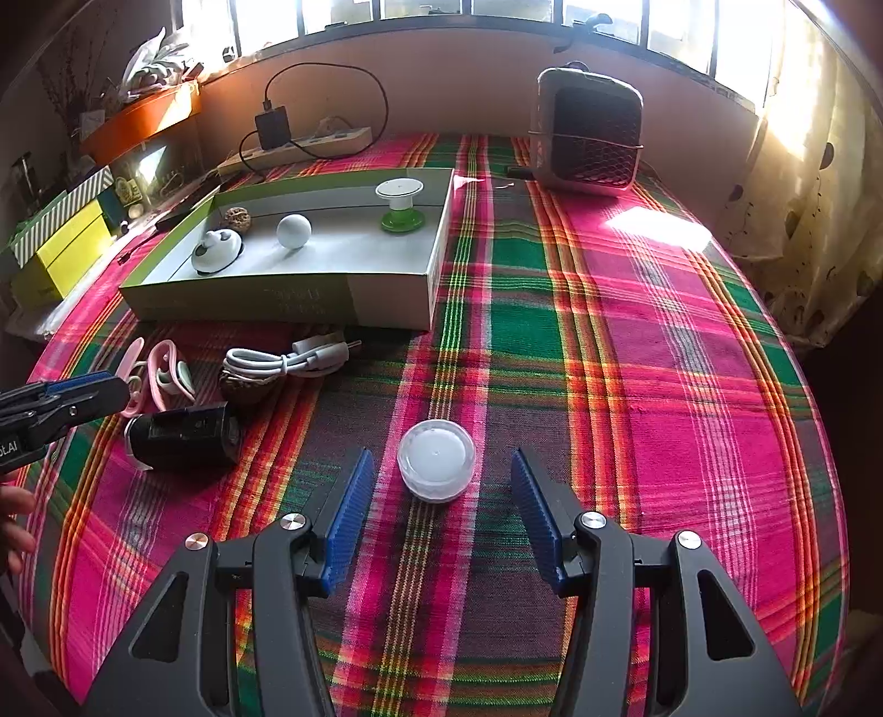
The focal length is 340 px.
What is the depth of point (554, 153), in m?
0.26
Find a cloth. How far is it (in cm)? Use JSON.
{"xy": [596, 335], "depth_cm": 17.0}
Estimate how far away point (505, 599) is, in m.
0.10
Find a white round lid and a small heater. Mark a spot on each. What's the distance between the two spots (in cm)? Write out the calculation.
White round lid: at (436, 454), depth ~ 11.5 cm
Small heater: at (586, 148), depth ~ 24.6 cm
Offset in the image plane ~ 27.5 cm
Depth offset = 24.6 - 11.5 = 13.1 cm
Straight-line distance = sqrt(offset in the image plane**2 + depth offset**2) = sqrt(27.5**2 + 13.1**2) = 30.5 cm
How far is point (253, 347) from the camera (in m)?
0.17
